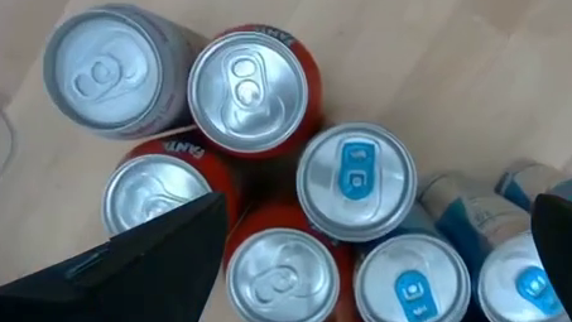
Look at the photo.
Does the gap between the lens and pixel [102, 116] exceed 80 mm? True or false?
true
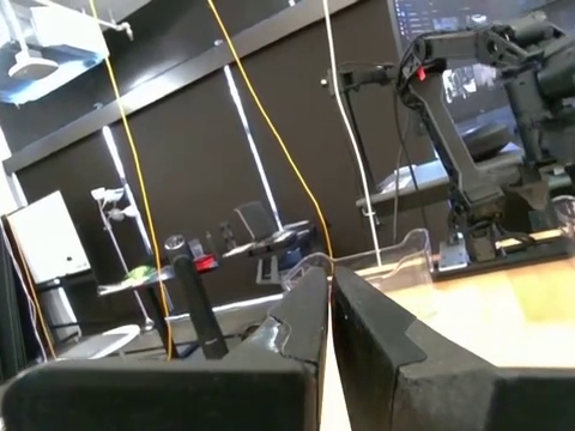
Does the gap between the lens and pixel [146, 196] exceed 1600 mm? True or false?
true
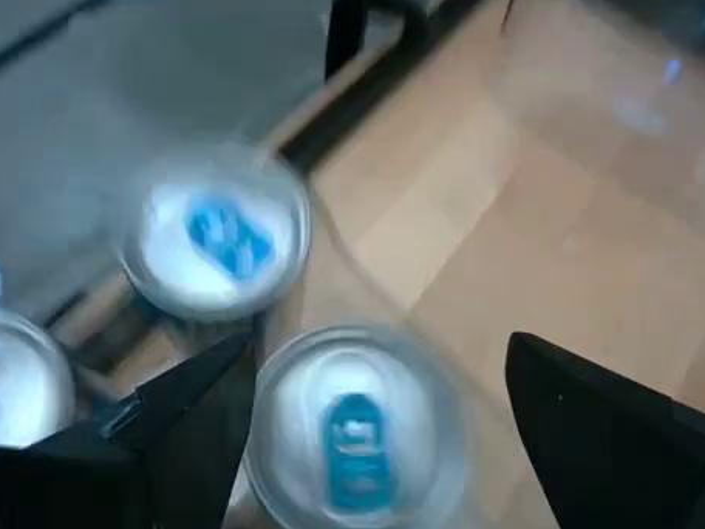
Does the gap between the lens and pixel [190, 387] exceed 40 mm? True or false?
true
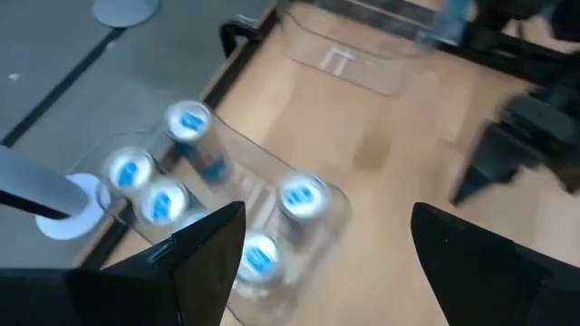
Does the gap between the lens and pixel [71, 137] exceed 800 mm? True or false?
true
